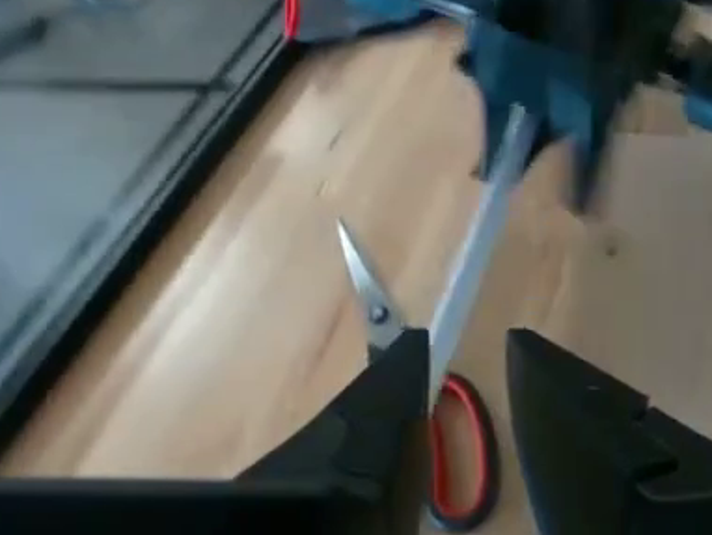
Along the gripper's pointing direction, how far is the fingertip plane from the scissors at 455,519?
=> 4.1 inches
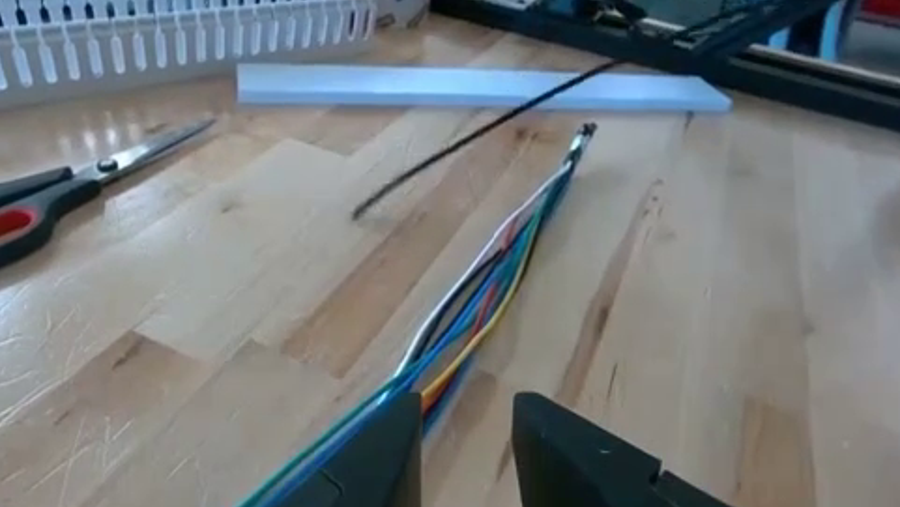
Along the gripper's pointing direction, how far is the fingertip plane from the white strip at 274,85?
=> 14.1 inches
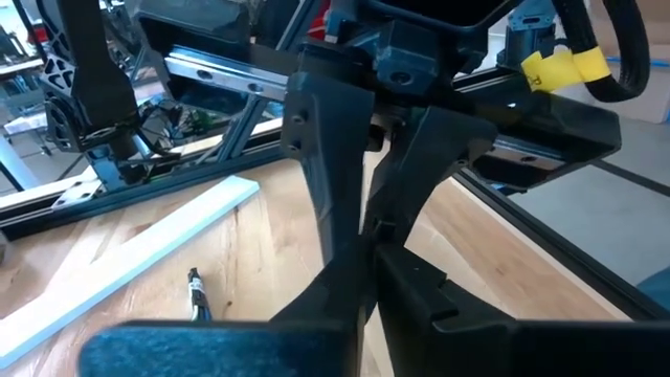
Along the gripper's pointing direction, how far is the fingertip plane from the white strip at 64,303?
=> 5.4 inches
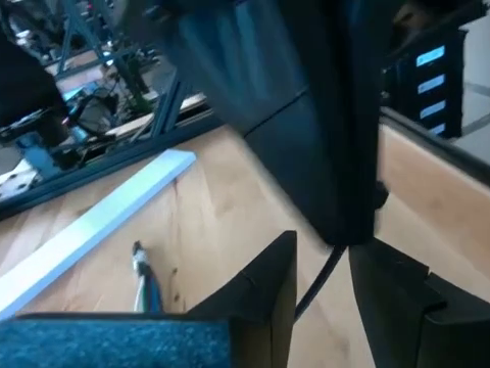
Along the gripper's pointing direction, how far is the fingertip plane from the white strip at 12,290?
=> 5.2 inches
